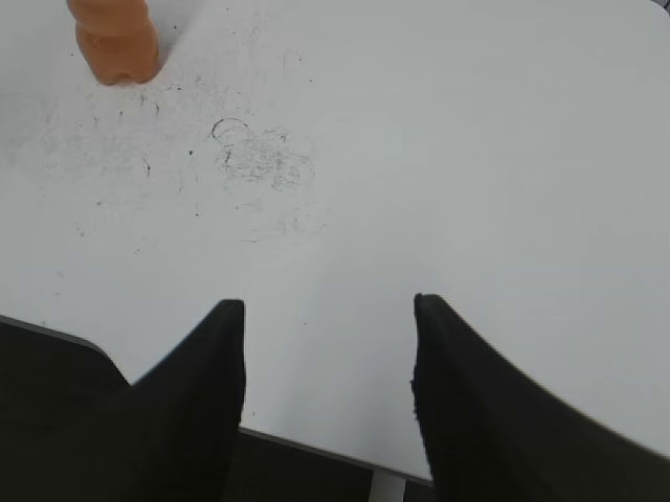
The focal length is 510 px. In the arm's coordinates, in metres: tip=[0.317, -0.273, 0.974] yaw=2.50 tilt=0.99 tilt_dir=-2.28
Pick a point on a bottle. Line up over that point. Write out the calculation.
Bottle: pixel (117, 39)
Where the gripper would land: (287, 474)
Error right in the image ≈ -0.141 m
Error up in the image ≈ 0.289 m
Image right, in the arm's axes = (cos(yaw), sin(yaw)) = (cos(2.50), sin(2.50)) = (-0.801, 0.598)
Image up, in the arm's axes = (-sin(yaw), cos(yaw)) = (-0.598, -0.801)
Move = error right × image right + error up × image up = -0.141 × (-0.801, 0.598) + 0.289 × (-0.598, -0.801) = (-0.060, -0.316) m
New position = tip + move = (0.317, -0.273) + (-0.060, -0.316) = (0.257, -0.589) m
Distance to move = √((-0.060)² + (-0.316)²) = 0.322 m
Lined up before moving (within 0.02 m)? 0.322 ≥ 0.02, so no
